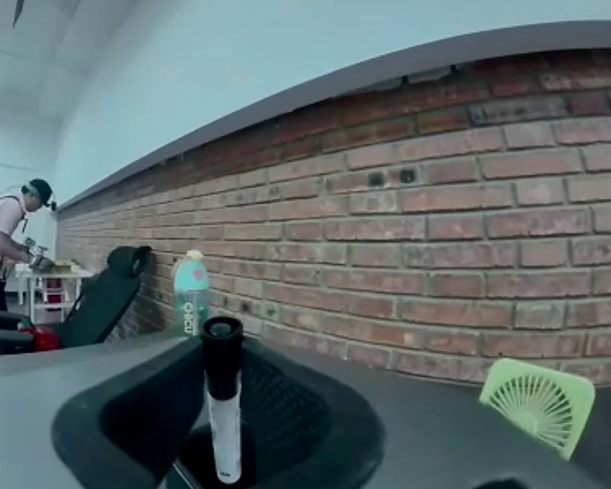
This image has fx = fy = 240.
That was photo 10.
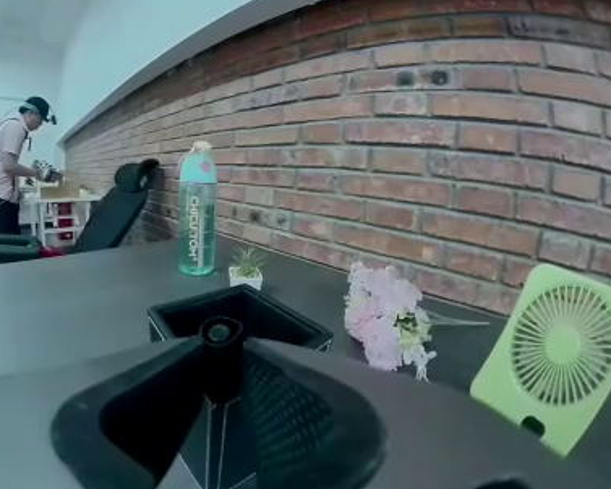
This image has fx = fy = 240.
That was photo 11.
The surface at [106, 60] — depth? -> roughly 956 mm
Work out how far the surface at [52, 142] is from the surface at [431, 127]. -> roughly 4719 mm
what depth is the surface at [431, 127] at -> roughly 478 mm
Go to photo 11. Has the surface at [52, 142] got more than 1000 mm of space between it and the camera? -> yes
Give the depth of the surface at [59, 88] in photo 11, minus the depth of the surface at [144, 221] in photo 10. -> 947 mm
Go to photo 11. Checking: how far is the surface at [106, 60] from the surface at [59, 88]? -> roughly 2912 mm
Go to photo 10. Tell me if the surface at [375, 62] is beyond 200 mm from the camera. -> yes
